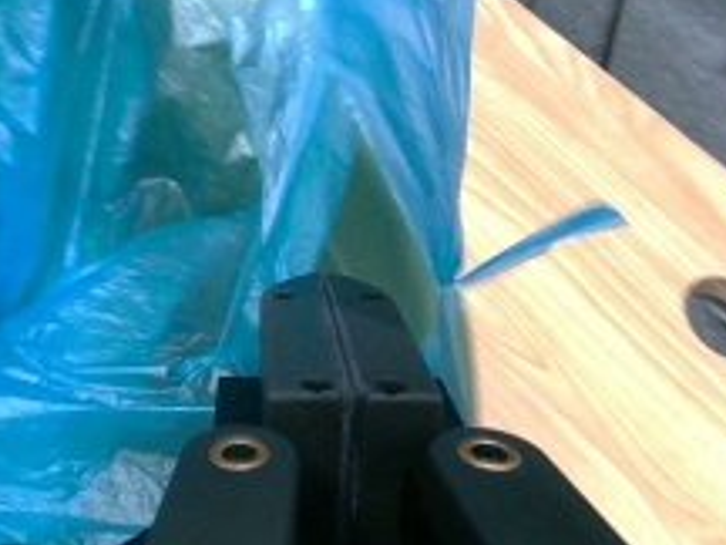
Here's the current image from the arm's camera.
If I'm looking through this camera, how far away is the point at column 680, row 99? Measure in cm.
About 143.7 cm.
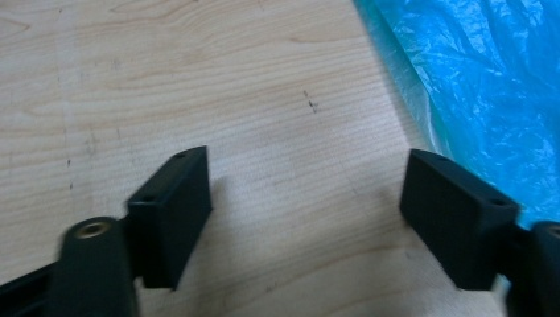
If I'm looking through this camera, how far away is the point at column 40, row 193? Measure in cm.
About 10.5 cm.
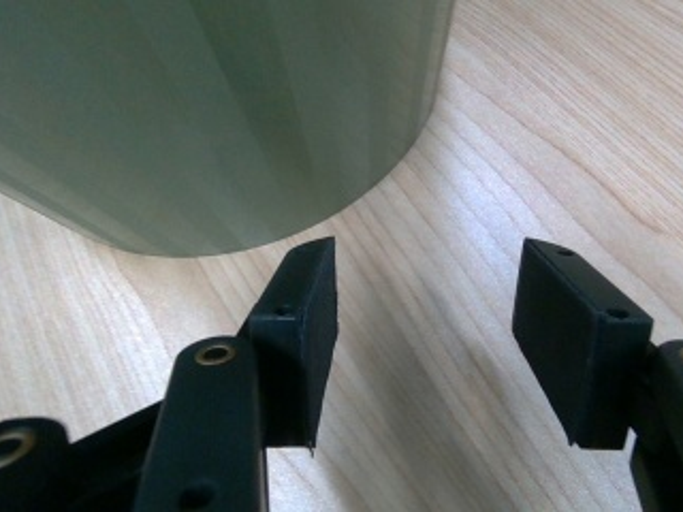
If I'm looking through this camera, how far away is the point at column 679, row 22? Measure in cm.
About 16.3 cm.
